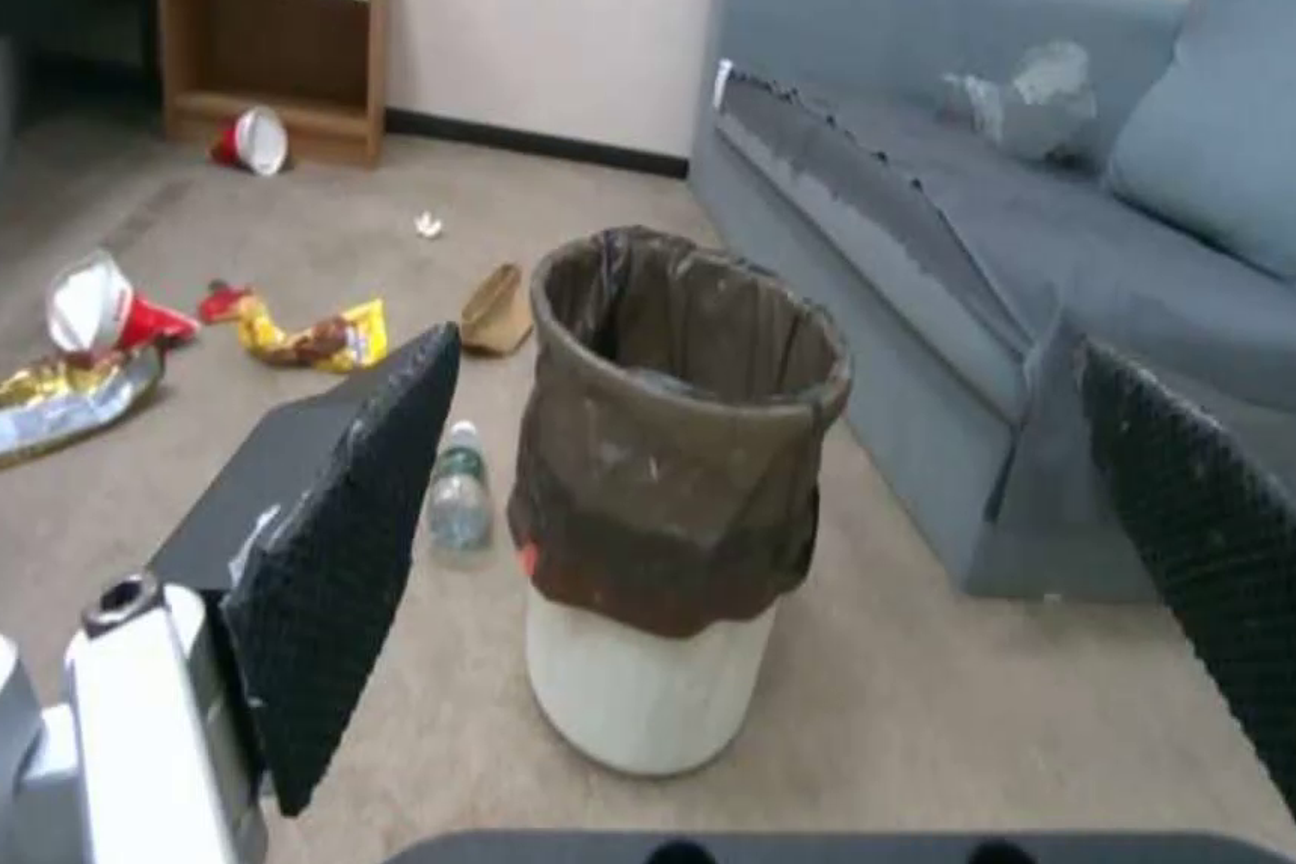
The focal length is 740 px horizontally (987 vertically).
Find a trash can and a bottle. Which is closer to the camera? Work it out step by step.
Trash can: at (702, 534), depth ≈ 46.4 cm
Bottle: at (460, 504), depth ≈ 68.7 cm
Depths: 46.4 < 68.7
Closer: trash can
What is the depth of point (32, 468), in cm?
65.8
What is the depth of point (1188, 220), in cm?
112.0
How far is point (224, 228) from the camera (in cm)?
113.7
